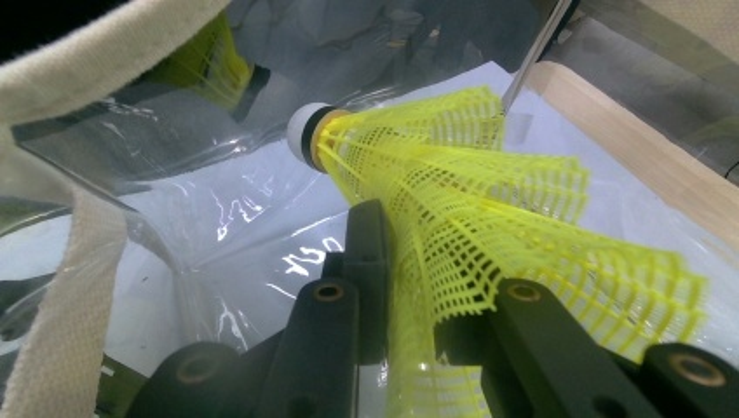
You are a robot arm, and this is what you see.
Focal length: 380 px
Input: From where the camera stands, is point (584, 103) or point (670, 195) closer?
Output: point (670, 195)
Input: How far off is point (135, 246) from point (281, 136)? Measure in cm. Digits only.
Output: 13.6
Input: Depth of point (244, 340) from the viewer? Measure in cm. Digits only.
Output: 21.5
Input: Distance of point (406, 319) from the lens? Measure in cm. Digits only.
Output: 8.1
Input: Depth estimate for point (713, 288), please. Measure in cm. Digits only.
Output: 25.5
